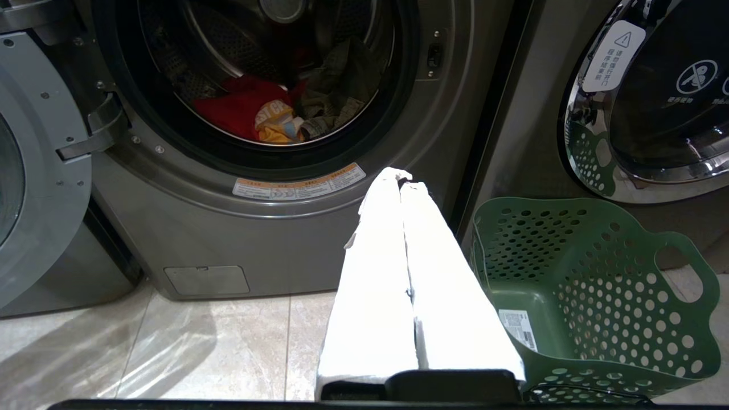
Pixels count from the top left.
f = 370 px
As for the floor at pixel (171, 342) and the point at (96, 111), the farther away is the floor at pixel (171, 342).
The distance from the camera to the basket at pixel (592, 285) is 74.6 cm.
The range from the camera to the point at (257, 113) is 76.8 cm.
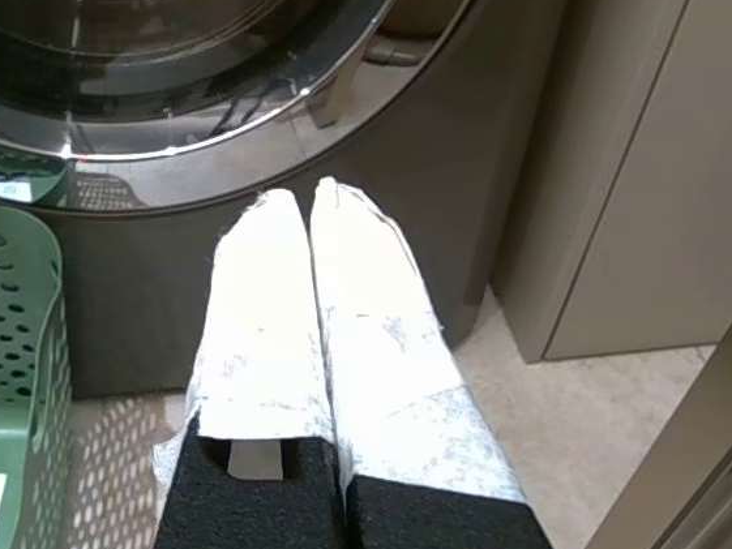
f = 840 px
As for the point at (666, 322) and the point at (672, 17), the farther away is the point at (666, 322).
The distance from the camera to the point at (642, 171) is 71.6 cm.
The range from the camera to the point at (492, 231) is 79.4 cm.
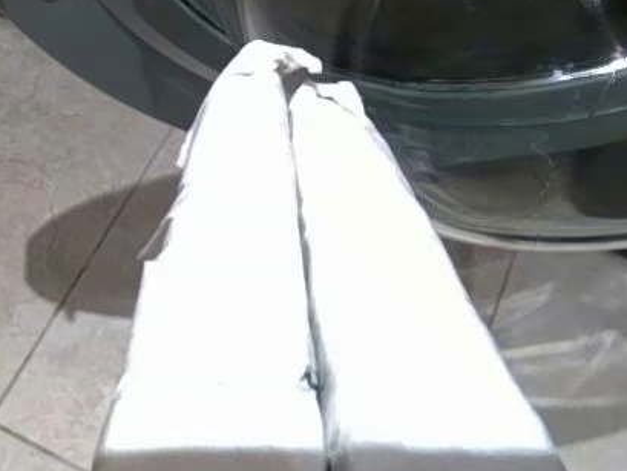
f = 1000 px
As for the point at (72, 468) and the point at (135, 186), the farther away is the point at (135, 186).
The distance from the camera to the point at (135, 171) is 87.2 cm.
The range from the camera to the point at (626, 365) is 85.7 cm.
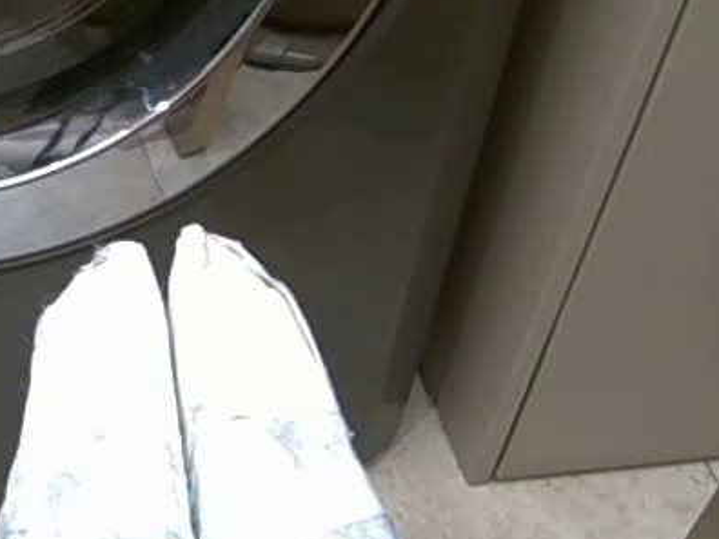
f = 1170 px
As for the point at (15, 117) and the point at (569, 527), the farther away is the point at (569, 527).
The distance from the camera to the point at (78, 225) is 63.5 cm.
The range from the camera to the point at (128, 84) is 59.2 cm.
